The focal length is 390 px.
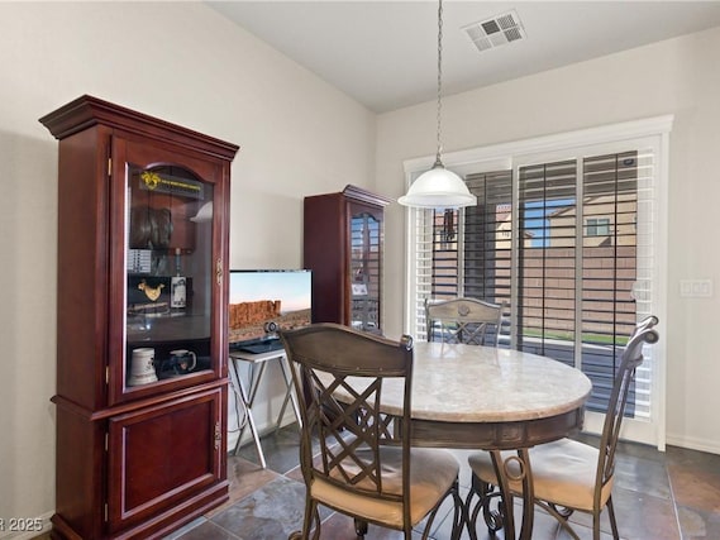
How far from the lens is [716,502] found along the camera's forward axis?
202cm

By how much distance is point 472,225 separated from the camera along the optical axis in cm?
359

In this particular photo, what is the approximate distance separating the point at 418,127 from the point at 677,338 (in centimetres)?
282

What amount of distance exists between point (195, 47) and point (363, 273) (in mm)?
1970

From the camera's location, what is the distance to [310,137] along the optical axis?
3.40 meters

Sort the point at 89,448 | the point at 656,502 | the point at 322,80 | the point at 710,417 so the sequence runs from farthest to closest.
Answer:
the point at 322,80
the point at 710,417
the point at 656,502
the point at 89,448

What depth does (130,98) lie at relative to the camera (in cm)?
221

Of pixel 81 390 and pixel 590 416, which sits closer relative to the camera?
pixel 81 390

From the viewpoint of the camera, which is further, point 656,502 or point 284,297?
point 284,297

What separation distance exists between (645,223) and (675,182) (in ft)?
1.08

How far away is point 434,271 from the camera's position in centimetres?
382

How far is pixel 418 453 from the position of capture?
1.59 meters

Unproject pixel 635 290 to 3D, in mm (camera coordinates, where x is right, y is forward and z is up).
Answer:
(2022, 2809, -147)

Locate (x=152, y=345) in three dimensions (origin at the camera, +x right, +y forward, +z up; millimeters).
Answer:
(-1002, 1959, -368)

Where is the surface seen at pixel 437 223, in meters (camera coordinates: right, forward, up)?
(0.75, 3.80, 0.46)

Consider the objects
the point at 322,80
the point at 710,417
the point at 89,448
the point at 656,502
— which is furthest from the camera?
the point at 322,80

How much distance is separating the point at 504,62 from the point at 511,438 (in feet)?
9.61

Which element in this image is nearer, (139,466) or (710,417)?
(139,466)

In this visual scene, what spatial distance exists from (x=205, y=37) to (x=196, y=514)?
2757 millimetres

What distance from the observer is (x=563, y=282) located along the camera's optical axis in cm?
310

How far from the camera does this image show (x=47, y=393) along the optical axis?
190 centimetres

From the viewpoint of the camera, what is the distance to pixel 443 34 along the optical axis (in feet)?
9.11

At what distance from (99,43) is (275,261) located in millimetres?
1614
